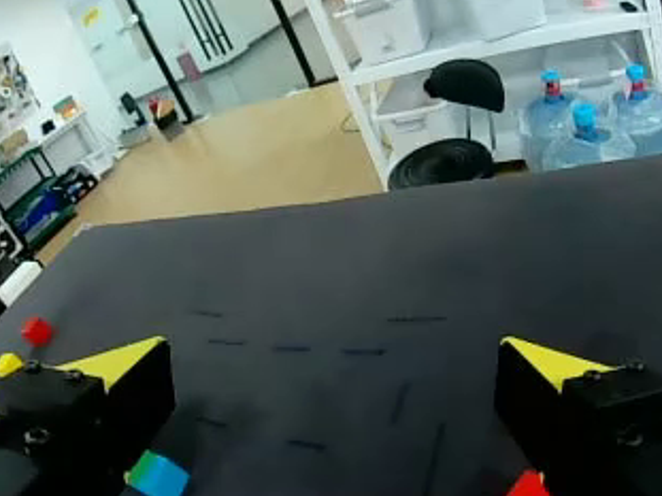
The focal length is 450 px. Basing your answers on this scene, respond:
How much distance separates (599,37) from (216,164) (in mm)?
2535

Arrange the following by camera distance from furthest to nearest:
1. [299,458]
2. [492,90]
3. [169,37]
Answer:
[169,37] > [492,90] > [299,458]

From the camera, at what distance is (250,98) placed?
3.93 m

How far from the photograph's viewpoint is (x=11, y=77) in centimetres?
337.7

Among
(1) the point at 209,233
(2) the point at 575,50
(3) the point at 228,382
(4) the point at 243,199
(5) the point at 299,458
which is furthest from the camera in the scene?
(4) the point at 243,199

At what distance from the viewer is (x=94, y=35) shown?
13.044ft

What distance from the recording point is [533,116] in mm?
1196

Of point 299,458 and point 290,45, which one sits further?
point 290,45

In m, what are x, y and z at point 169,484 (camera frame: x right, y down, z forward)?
(-0.118, 0.177, 0.284)

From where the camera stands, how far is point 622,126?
958 mm

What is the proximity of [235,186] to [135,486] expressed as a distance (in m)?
2.50

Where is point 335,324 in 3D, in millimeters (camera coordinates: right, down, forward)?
(3, 65, 375)

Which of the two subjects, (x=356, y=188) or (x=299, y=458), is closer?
(x=299, y=458)

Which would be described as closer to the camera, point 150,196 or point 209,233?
point 209,233

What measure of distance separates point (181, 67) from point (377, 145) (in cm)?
304.5

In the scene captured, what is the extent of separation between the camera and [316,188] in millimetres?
2262

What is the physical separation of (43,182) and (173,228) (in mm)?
3801

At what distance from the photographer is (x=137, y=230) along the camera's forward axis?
0.71 metres

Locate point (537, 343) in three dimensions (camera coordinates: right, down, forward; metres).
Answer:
(0.138, 0.069, 0.279)

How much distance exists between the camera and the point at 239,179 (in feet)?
8.89

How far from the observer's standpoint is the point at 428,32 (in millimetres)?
1499

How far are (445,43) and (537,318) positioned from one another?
4.388 feet

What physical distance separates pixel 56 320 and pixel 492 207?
61.1cm
